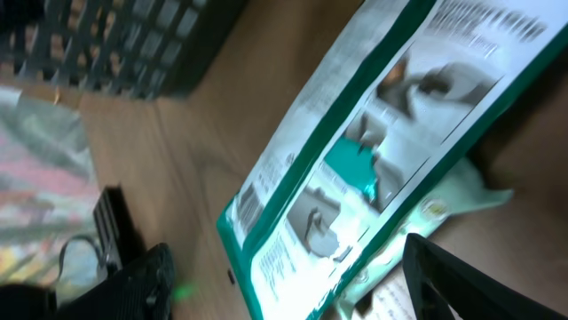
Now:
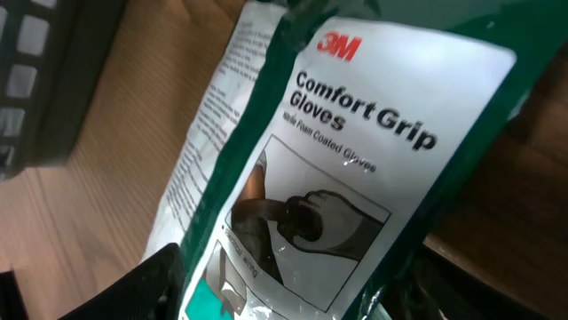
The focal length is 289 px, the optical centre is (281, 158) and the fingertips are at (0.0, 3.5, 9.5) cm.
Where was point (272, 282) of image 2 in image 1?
[409, 121]
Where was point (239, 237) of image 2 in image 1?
[384, 100]
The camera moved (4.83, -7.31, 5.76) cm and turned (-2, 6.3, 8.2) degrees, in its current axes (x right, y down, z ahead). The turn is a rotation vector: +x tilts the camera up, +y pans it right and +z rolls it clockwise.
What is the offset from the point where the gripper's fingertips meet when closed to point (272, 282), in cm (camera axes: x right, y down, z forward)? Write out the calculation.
In image 1: (409, 121)
Lens distortion: small
Without the rotation = (409, 121) rotated by (2, -6.3, -8.2) degrees = (366, 97)
Shift in y = 97 − 282 = -185 px
Pixels from centre = 97 − 158 = -61 px
Depth = (focal length × move down − pixels from centre × move ahead) / shift = (289 × (-7.31) − (-61) × 5.76) / (-185) = (-2112.59 − (-351.36)) / (-185) = -1761.23 / (-185) = 9.5 cm
Right of the camera = (x − centre x) × depth / focal length = (272 − 281) × 9.5 / 289 = -0.3 cm
Down from the camera = (y − centre y) × depth / focal length = (282 − 158) × 9.5 / 289 = 4.1 cm
Offset = (right, down, depth) − fingertips = (-0.3, 4.1, 9.5) − (0.0, 3.5, 9.5) = (-0.3, 0.6, 0.0) cm
Between the fingers? yes
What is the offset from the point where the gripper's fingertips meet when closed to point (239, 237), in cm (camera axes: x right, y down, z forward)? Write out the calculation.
In image 1: (384, 100)
Lens distortion: small
Without the rotation = (384, 100) rotated by (2, -6.3, -8.2) degrees = (341, 80)
Shift in y = 80 − 237 = -157 px
Pixels from centre = 80 − 158 = -78 px
Depth = (focal length × move down − pixels from centre × move ahead) / shift = (289 × (-7.31) − (-78) × 5.76) / (-157) = (-2112.59 − (-449.28)) / (-157) = -1663.31 / (-157) = 10.6 cm
Right of the camera = (x − centre x) × depth / focal length = (239 − 281) × 10.6 / 289 = -1.5 cm
Down from the camera = (y − centre y) × depth / focal length = (237 − 158) × 10.6 / 289 = 2.9 cm
Offset = (right, down, depth) − fingertips = (-1.5, 2.9, 10.6) − (0.0, 3.5, 9.5) = (-1.5, -0.6, 1.1) cm
Between the fingers? maybe
